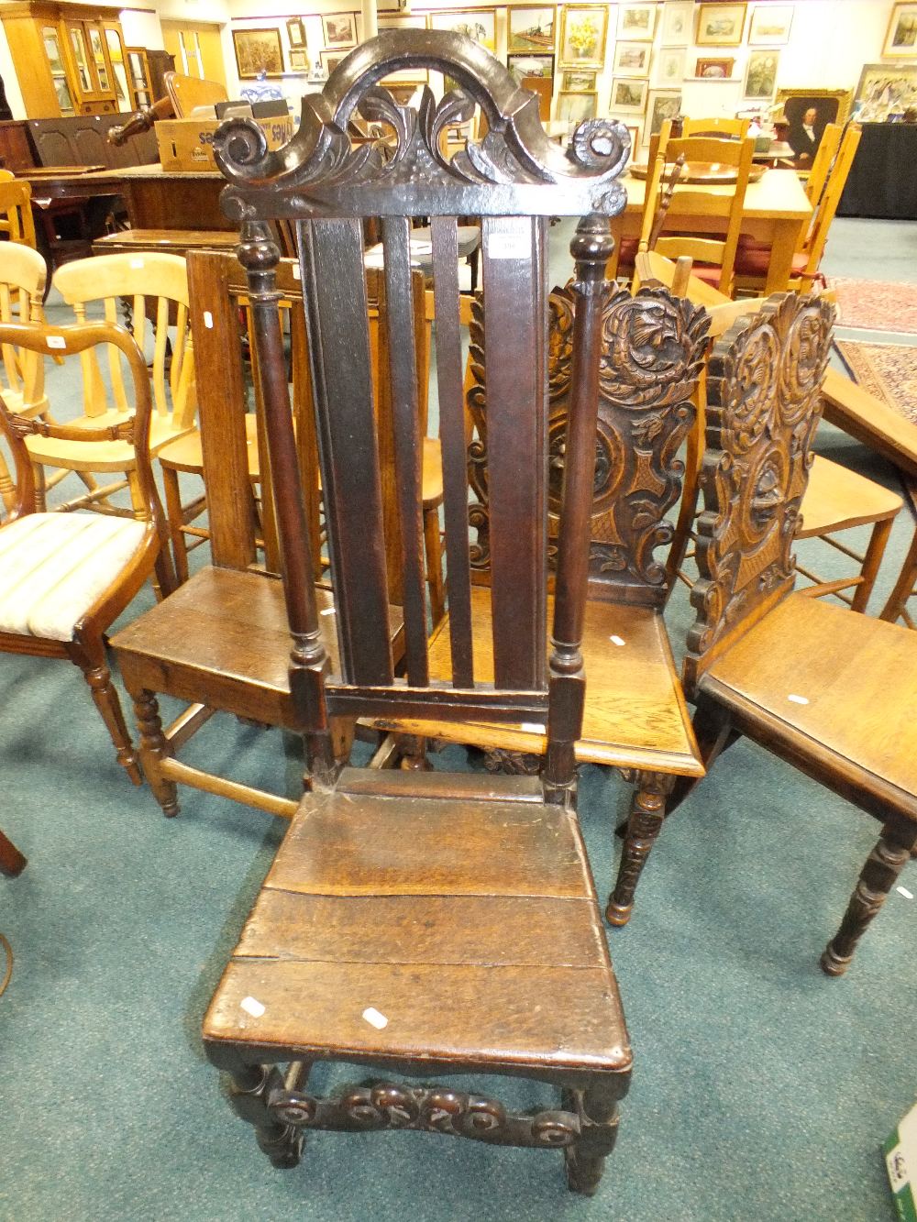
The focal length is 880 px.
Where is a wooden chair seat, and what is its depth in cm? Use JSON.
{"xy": [428, 934], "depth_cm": 94.0}
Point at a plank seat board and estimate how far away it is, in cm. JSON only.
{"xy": [427, 1013], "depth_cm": 87.2}
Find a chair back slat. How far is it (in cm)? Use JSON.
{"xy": [519, 445], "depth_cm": 91.1}
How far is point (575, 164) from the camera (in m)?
0.783
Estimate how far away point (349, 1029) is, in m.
0.860
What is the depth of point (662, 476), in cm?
137.5
